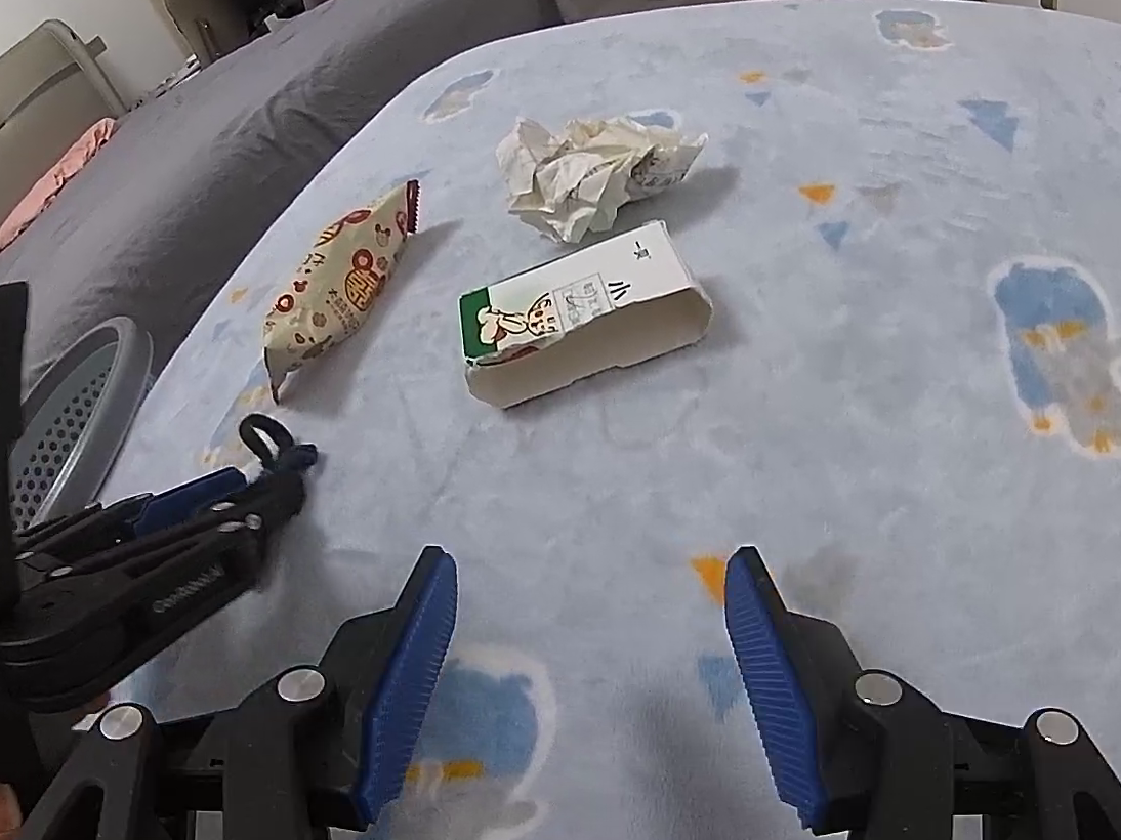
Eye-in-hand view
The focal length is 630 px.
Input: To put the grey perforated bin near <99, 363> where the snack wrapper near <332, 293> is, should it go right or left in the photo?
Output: right
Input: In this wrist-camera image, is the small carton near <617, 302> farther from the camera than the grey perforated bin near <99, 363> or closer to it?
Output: closer
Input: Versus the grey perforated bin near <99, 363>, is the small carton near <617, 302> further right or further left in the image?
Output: right
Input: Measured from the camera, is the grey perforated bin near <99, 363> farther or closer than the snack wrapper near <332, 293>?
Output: farther
